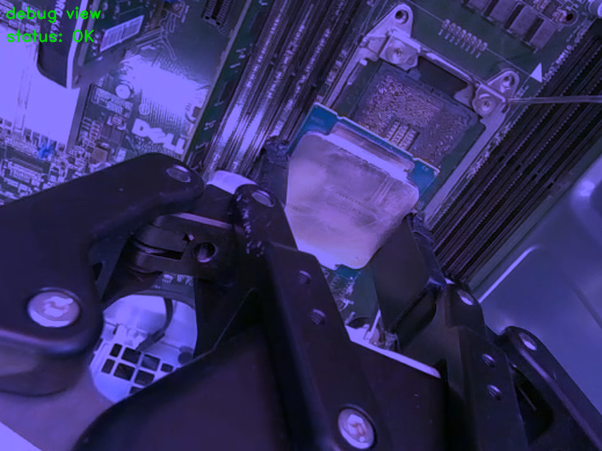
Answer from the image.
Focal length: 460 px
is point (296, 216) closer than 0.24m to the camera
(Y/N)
Y
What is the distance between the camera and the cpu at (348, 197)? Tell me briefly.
Somewhere near 0.146m.
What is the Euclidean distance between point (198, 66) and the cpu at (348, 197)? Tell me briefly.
Best guess: 0.102m.
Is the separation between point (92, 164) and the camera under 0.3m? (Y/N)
Y
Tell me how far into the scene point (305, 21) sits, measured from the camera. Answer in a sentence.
Point (305, 21) sits about 0.189m away.
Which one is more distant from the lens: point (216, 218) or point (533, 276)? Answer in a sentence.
That's point (533, 276).
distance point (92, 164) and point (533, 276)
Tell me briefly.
Estimated: 0.227m.
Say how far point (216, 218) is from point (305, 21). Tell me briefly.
0.117m or so.
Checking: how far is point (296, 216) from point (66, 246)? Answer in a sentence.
I get 0.088m.
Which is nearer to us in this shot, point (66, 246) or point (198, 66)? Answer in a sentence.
Pretty sure it's point (66, 246).
